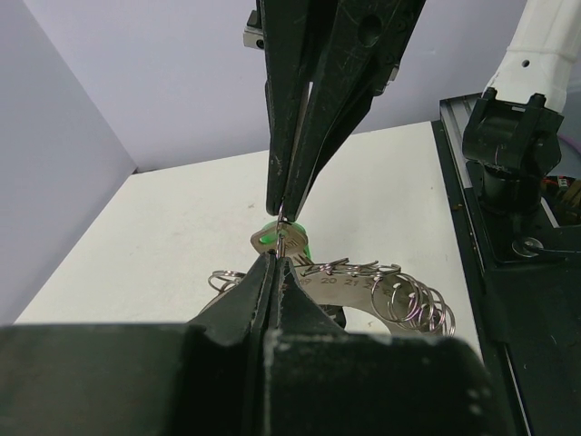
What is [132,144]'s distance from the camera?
89.1 cm

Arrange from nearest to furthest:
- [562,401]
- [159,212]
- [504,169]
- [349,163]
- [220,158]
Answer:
[562,401]
[504,169]
[349,163]
[159,212]
[220,158]

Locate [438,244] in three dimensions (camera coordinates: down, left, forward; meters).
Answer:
(0.029, -0.190, 0.452)

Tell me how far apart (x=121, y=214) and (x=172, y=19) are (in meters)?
0.399

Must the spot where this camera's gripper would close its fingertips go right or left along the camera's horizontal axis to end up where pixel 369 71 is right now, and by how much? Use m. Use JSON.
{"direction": "right", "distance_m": 0.038}

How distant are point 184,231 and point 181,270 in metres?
0.097

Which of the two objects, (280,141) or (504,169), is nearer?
(280,141)

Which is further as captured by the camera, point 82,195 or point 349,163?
point 82,195

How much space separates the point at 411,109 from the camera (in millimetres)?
705

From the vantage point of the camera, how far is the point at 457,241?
450 mm

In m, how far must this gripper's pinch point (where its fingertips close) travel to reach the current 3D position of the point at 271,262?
0.017

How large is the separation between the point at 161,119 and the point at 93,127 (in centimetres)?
15.5

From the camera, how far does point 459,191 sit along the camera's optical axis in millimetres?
511

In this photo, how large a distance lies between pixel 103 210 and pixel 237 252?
0.412 meters

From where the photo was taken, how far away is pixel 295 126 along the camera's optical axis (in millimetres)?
140

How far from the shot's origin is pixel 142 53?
0.721m

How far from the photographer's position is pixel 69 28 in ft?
2.332

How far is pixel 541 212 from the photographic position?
1.412 ft

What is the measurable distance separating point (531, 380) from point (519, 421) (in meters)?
0.039

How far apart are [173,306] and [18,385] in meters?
0.512

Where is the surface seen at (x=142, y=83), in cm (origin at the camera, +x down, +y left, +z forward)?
(-30.1, 31.5, 76.8)

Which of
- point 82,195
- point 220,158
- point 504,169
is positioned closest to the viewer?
point 504,169

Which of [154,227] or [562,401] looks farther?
[154,227]

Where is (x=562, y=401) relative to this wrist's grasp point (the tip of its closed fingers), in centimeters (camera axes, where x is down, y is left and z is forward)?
(13.3, -23.5, 14.8)

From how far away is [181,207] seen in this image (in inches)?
27.51

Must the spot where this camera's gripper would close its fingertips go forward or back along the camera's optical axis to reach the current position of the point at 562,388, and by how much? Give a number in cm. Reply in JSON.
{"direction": "forward", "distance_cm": 15.4}

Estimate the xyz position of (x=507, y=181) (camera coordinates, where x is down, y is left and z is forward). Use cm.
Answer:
(-4.7, -25.4, 41.0)
